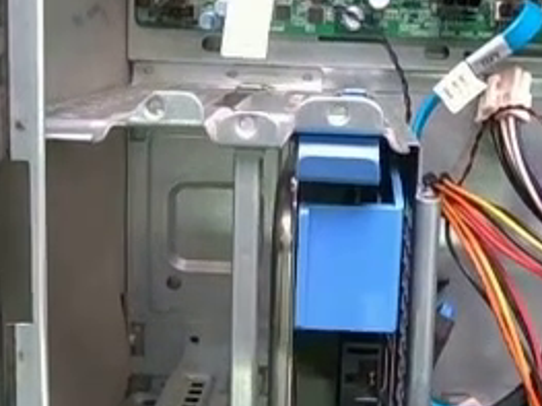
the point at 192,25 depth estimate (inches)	11.7
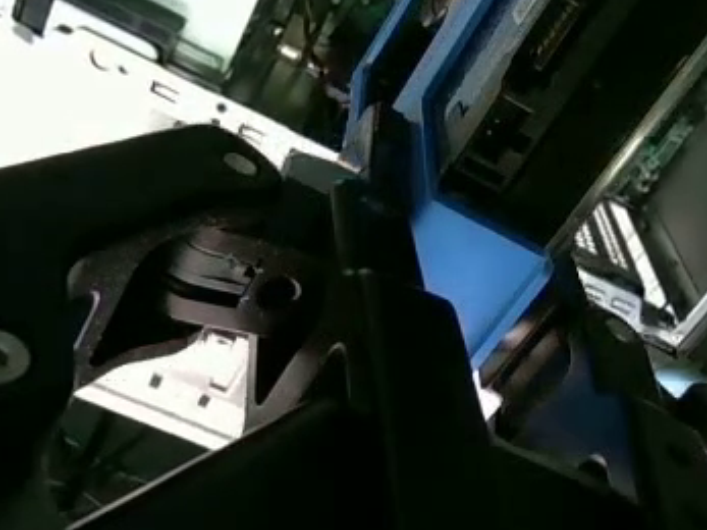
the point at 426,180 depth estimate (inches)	5.4
